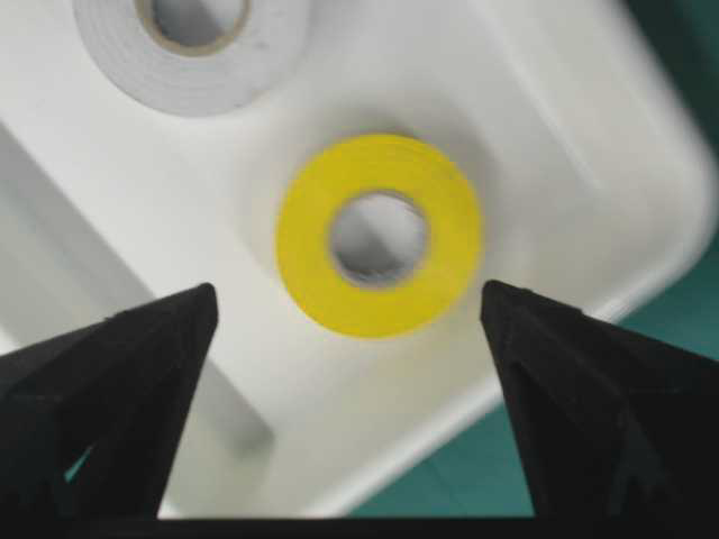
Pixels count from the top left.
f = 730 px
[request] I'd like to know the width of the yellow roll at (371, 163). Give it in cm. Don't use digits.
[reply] seven centimetres
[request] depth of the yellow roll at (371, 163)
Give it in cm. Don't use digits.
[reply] twenty-five centimetres
